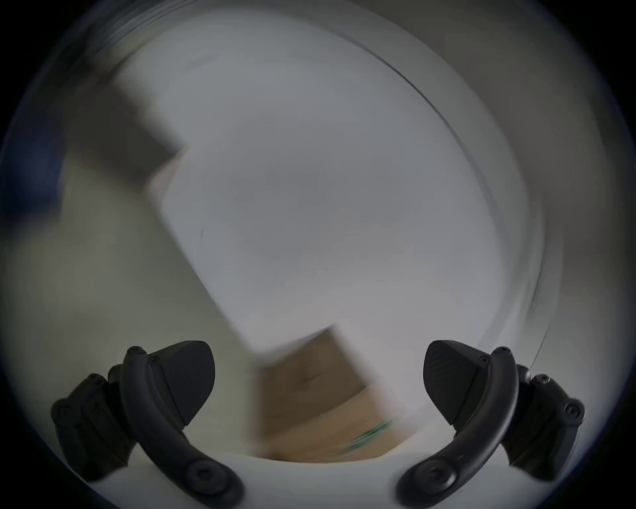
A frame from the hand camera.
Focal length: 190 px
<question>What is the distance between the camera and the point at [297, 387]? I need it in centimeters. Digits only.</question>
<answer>66.0</answer>
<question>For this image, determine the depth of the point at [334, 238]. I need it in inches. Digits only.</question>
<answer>44.9</answer>
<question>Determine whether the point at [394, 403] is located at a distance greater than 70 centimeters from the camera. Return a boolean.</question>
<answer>True</answer>
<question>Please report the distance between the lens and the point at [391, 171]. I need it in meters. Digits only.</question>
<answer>1.238</answer>
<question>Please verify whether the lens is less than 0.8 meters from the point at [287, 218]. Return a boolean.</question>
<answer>False</answer>
